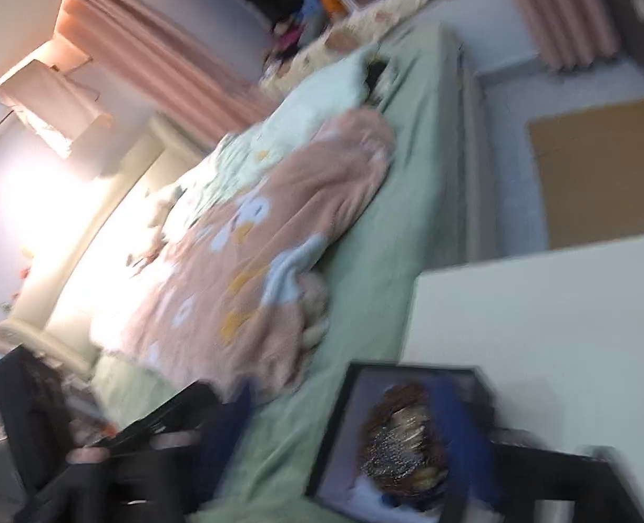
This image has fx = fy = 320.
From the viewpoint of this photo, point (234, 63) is 1829mm away.
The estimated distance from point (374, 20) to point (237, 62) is 1011mm.
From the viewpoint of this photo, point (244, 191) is 926mm away.
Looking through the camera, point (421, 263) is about 379mm away.
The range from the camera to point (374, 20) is 1276mm.
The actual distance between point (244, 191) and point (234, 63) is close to 1491mm.
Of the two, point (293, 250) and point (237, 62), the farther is point (237, 62).
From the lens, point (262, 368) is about 371mm away.
